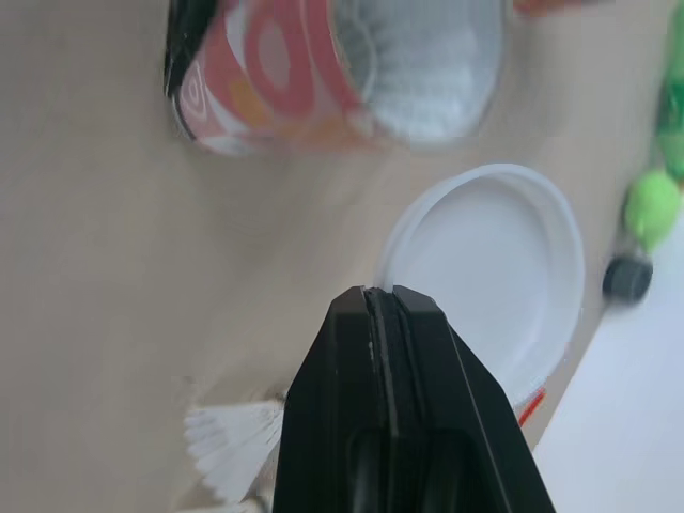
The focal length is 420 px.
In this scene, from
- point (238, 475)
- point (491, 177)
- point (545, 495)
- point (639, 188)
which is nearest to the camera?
point (545, 495)

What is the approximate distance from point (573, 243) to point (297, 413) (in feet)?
0.394

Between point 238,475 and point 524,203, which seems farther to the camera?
point 238,475

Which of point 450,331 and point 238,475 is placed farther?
point 238,475

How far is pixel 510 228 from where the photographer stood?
13.1 centimetres

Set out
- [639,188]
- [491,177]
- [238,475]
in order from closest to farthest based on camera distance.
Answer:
1. [491,177]
2. [238,475]
3. [639,188]

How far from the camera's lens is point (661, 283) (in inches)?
21.62

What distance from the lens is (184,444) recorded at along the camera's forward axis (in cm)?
25.0

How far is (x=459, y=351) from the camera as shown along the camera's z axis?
2.75 inches

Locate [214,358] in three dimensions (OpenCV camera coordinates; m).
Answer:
(-0.079, 0.061, 0.252)

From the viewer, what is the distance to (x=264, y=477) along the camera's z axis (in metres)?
0.261

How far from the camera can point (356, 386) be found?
0.061 m

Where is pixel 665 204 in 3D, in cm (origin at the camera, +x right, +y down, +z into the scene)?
(40.0, -6.5, 51.9)

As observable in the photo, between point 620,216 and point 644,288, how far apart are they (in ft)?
0.336

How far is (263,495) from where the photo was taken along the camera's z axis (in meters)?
0.269

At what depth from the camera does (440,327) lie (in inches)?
2.83

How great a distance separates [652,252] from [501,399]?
0.647m

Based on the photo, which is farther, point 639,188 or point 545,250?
point 639,188

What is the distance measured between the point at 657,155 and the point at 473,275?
0.575 metres

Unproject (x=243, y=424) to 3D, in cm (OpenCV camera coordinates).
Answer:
(-6.1, 10.0, 24.9)

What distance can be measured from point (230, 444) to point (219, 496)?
0.042 m

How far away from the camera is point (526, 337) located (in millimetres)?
145
